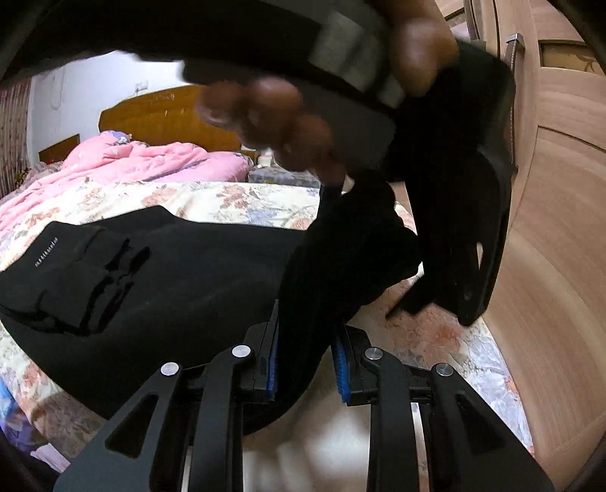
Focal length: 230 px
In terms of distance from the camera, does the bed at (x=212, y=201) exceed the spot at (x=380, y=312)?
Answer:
Yes
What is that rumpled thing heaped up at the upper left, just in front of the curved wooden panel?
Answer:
It is a pink quilt or blanket.
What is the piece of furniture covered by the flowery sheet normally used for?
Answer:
Sleeping or resting on
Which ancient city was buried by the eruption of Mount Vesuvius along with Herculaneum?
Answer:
Pompeii
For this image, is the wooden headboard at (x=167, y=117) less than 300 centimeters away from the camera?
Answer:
Yes
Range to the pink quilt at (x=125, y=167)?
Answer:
~89 centimeters
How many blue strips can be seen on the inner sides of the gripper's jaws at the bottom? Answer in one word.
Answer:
Two
